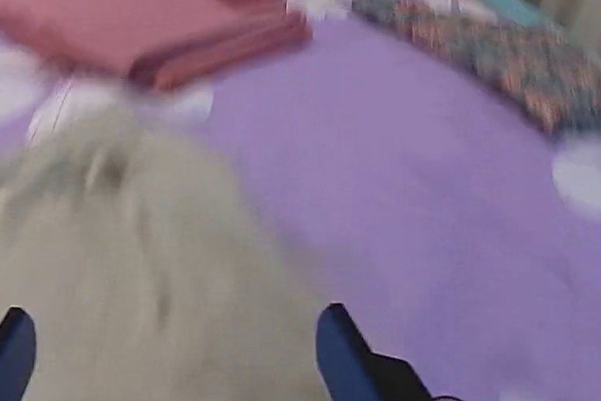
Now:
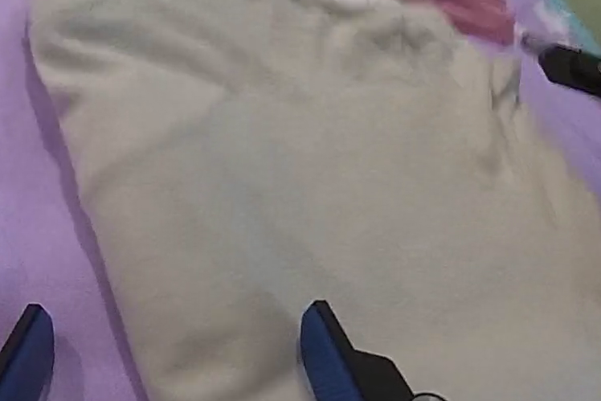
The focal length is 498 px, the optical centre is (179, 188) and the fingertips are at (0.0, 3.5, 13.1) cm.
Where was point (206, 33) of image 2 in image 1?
out of view
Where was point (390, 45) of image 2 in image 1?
[47, 189]
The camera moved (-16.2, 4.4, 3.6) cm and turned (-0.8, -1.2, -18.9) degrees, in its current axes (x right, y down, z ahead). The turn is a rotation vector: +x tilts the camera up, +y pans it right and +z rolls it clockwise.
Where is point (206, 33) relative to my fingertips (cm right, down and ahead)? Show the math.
Match in image 1: out of view, so can't triangulate
Estimated depth ≈ 18.8 cm
Right of the camera ≈ 1.1 cm
Down from the camera ≈ -6.1 cm
Offset = (right, down, depth) - fingertips = (1.1, -6.1, 18.8) - (0.0, 3.5, 13.1) = (1.1, -9.6, 5.7) cm
Between the fingers? no
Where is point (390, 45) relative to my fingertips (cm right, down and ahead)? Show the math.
Match in image 1: (47, 189)
Lens distortion: too large to triangulate
Estimated depth ≈ 22.0 cm
Right of the camera ≈ 10.3 cm
Down from the camera ≈ -7.0 cm
Offset = (right, down, depth) - fingertips = (10.3, -7.0, 22.0) - (0.0, 3.5, 13.1) = (10.3, -10.5, 8.9) cm
Between the fingers? no
